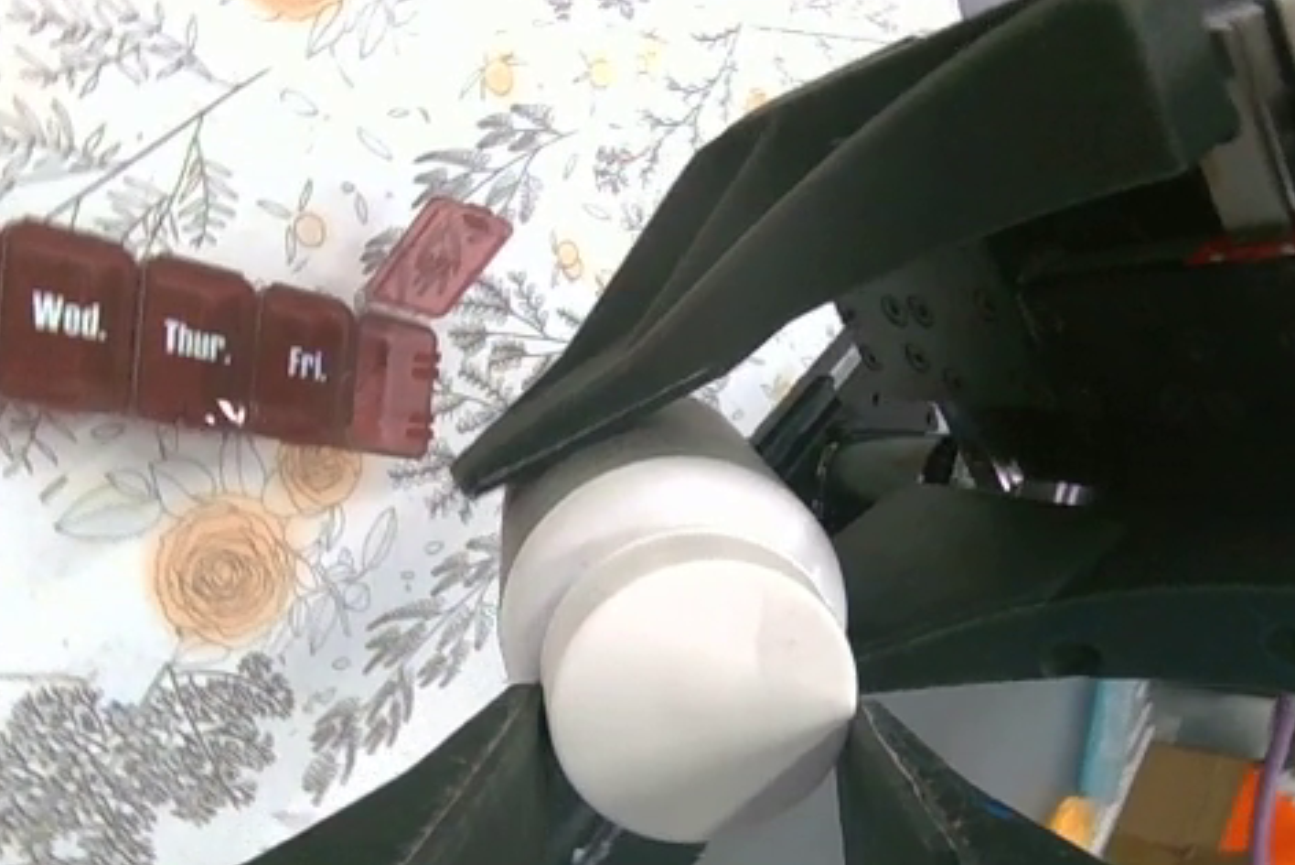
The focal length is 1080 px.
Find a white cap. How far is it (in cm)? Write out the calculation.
Location: (701, 665)
Endpoints: (552, 739), (840, 623)
Size in the image = √((840 − 552)² + (739 − 623)²) = 310 px
Actual size ≈ 3.8 cm
Depth = focal length × actual size ÷ size in the image = 1080 × 3.8 ÷ 310 = 13.2 cm
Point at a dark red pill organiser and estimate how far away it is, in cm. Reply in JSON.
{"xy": [42, 314], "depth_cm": 23.0}
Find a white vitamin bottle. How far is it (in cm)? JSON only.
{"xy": [676, 610], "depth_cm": 12.9}
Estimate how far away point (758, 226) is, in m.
0.14
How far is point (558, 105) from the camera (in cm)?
36.5
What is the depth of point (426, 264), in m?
0.29
